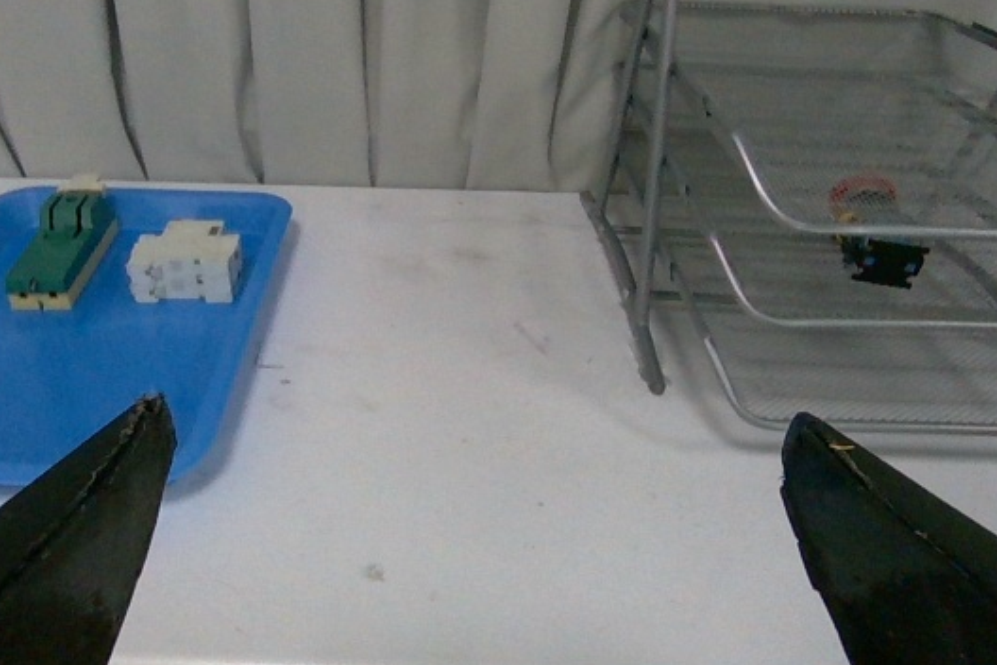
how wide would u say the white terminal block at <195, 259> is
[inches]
3.2
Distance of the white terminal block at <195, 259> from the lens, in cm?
55.1
